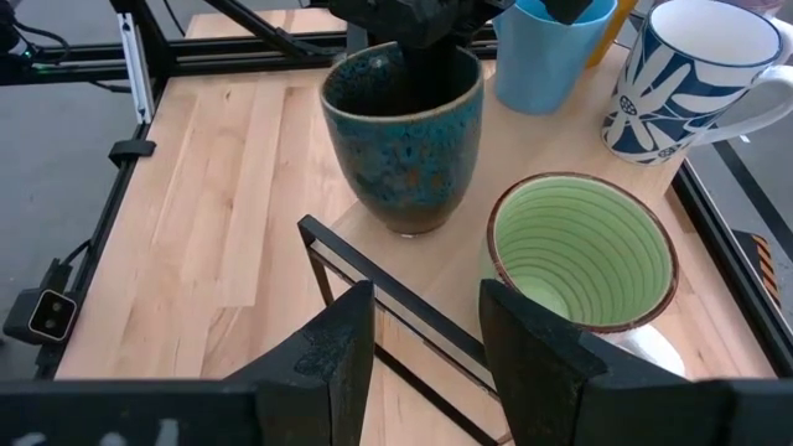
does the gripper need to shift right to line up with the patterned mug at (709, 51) yes
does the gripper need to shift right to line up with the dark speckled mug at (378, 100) no
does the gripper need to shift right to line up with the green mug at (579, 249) yes
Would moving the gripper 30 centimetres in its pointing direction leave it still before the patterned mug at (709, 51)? no
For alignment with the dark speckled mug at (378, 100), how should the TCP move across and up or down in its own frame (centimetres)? left: 1.9 centimetres, up: 4.1 centimetres
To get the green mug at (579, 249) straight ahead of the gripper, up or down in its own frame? down
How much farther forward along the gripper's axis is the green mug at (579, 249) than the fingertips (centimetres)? 11.7 centimetres
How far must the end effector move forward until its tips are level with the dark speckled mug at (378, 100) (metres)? 0.155 metres
